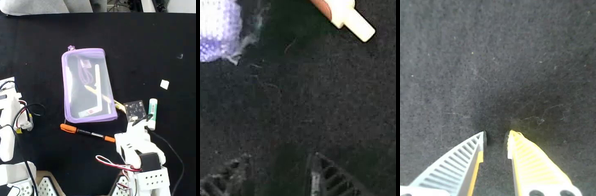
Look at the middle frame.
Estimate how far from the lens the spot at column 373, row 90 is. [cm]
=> 14.5 centimeters
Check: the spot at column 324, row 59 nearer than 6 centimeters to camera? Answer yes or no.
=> No
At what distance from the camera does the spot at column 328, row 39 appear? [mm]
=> 147 millimeters
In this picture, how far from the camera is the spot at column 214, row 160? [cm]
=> 14.1 centimeters
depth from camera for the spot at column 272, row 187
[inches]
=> 5.6 inches
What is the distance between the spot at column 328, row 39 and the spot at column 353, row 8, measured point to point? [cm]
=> 1.4 centimeters
